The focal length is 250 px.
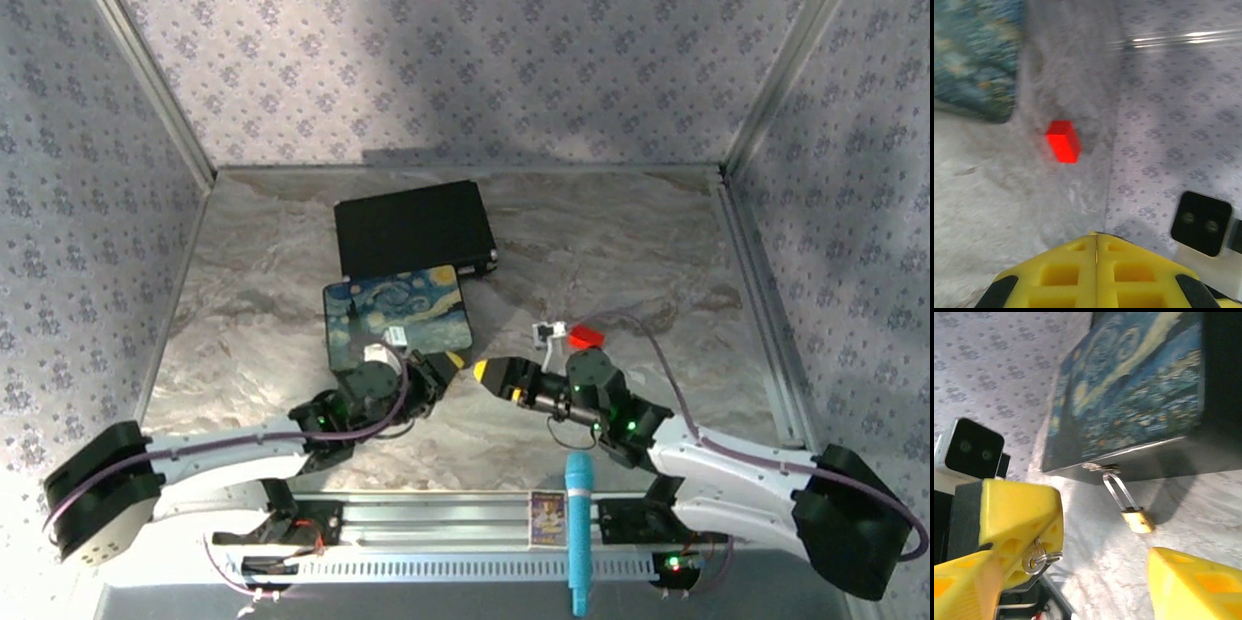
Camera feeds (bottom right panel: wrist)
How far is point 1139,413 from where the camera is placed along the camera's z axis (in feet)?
0.62

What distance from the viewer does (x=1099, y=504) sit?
0.35 m

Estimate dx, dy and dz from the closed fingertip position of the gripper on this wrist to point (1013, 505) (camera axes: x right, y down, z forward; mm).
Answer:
(-31, -17, 25)

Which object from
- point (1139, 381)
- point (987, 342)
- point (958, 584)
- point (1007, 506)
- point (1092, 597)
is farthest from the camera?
point (987, 342)

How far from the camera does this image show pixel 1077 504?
1.340 ft

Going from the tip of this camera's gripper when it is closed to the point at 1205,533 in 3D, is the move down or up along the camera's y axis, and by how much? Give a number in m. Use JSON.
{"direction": "down", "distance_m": 0.021}

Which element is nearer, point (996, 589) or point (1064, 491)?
point (996, 589)

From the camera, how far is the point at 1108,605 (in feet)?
0.95

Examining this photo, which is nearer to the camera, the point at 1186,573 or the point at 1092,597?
the point at 1186,573

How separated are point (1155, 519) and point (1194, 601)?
0.675 feet

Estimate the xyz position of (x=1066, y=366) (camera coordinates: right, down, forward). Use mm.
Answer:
(-31, -142, 354)

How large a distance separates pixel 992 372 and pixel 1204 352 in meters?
0.64

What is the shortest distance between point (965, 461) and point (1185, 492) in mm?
193

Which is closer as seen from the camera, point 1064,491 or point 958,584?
point 958,584

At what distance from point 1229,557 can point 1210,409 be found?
116 mm

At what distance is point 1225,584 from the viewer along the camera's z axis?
73 millimetres

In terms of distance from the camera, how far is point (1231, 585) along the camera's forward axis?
71 millimetres

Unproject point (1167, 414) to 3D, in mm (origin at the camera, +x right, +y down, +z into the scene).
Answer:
(50, -32, 162)

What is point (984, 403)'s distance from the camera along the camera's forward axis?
0.66m

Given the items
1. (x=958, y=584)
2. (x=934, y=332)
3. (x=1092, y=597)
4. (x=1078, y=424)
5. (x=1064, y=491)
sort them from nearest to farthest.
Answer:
(x=958, y=584) < (x=1078, y=424) < (x=1092, y=597) < (x=1064, y=491) < (x=934, y=332)

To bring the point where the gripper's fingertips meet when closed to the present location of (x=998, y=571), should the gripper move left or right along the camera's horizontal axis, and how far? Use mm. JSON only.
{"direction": "left", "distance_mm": 28}

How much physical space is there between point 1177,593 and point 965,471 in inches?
6.27

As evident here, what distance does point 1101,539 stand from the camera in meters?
0.33

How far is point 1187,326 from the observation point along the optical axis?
0.17 metres

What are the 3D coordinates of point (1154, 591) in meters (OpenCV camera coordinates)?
(0.023, 0.044, 0.089)

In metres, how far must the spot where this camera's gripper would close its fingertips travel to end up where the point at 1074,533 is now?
0.31

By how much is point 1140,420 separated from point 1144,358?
2.11 inches
